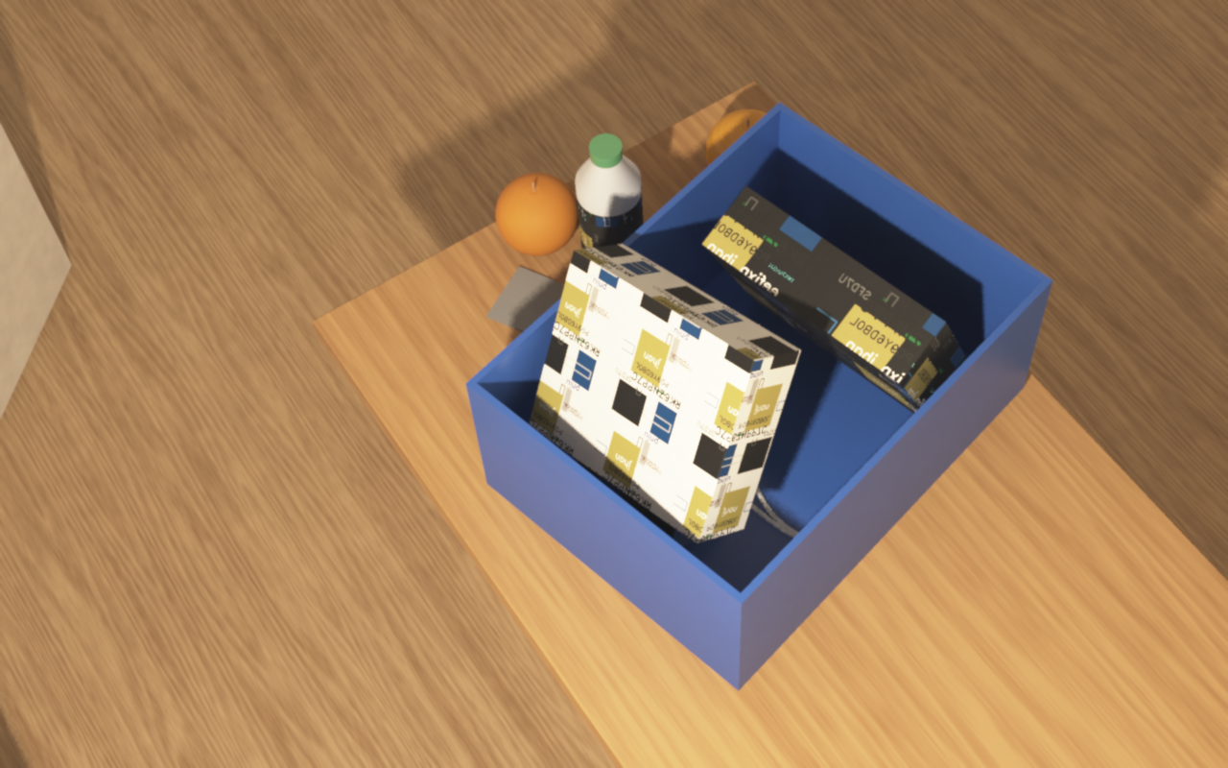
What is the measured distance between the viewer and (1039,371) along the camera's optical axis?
2.49 meters

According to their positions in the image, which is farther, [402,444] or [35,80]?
[35,80]

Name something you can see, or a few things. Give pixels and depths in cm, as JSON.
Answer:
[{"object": "bottle", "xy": [608, 194], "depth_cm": 167.5}]

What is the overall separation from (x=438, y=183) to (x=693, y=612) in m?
1.35

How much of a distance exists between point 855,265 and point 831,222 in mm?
196

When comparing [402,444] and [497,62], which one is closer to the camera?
[402,444]

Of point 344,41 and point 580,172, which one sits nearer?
point 580,172

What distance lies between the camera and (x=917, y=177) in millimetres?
2679

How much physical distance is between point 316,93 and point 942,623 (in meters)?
1.59

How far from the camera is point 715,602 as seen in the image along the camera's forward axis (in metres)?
1.44

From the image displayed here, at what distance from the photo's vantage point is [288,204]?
2704 millimetres

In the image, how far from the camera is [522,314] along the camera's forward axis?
1.75m

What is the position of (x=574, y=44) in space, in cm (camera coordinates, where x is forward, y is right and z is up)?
(284.7, -6.2, 52.6)

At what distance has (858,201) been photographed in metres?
1.66

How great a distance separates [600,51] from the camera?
2837 mm

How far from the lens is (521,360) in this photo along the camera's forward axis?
1.55 meters

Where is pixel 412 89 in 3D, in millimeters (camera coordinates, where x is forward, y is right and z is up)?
(2812, -310, 451)

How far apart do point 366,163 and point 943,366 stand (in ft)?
4.52
